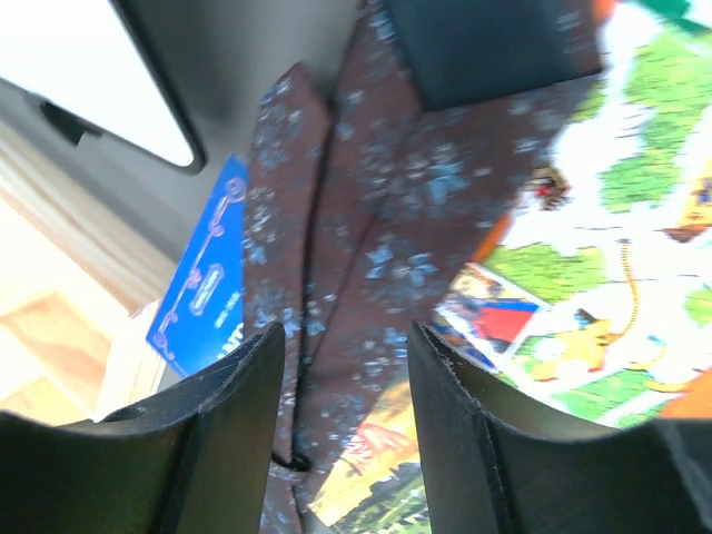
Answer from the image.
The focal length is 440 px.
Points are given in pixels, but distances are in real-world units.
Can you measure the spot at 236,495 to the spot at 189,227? roughly 195 millimetres
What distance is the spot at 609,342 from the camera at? roughly 149 millimetres
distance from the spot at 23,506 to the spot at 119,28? roughly 140 millimetres
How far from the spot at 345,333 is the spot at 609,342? roughly 98 millimetres
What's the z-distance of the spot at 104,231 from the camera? roughly 262 millimetres
